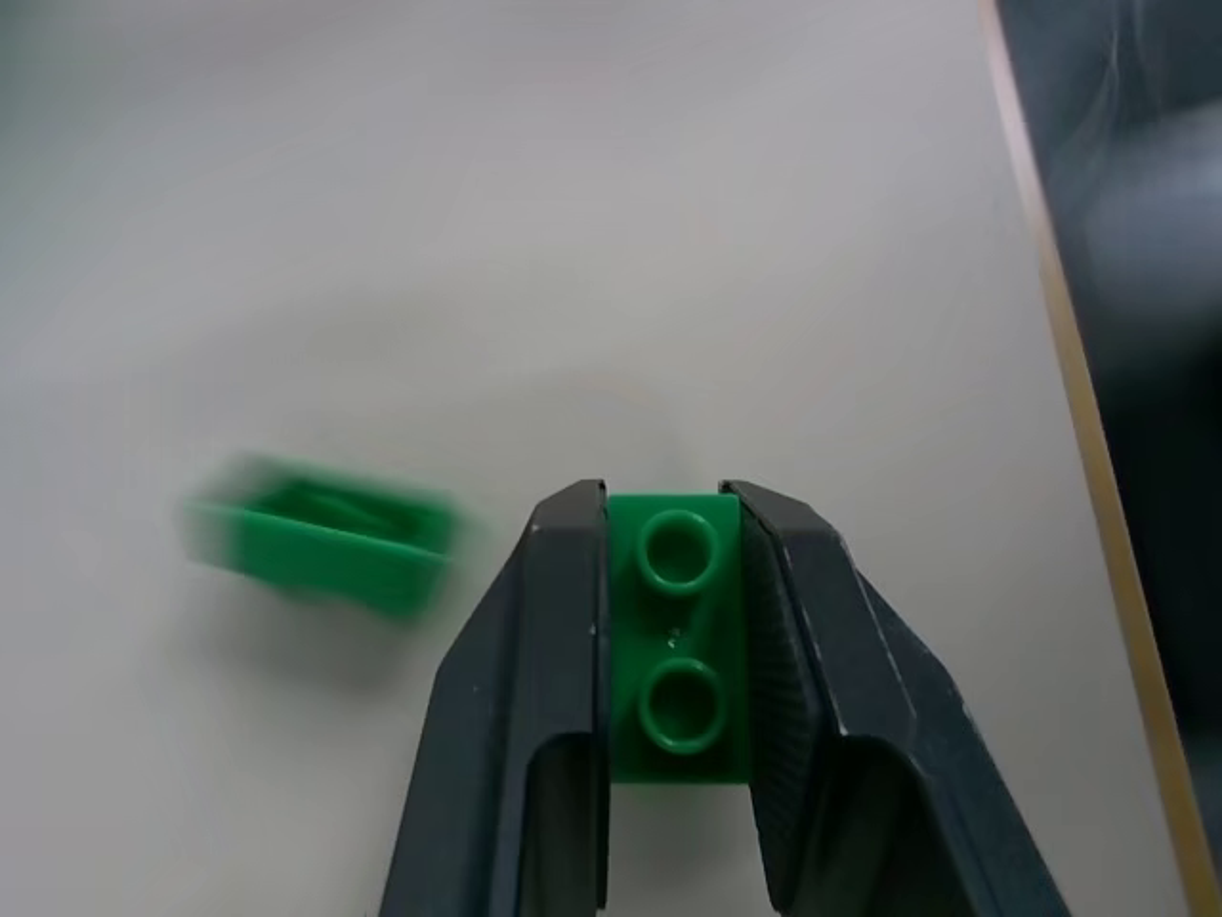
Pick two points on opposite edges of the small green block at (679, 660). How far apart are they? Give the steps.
Real span ~ 3.1 cm
Edges: (679, 495), (679, 782)
Span in the image = 782 - 495 = 287 px
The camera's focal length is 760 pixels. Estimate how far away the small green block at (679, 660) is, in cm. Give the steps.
Depth = focal length * real span / span in the image = 760 * 3.1 / 287 = 8.2 cm
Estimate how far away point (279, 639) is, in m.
0.11
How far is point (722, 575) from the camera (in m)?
0.09
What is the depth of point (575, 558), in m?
0.07
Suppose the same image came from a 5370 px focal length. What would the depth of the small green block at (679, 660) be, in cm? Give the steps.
Depth = focal length * real span / span in the image = 5370 * 3.1 / 287 = 58.0 cm
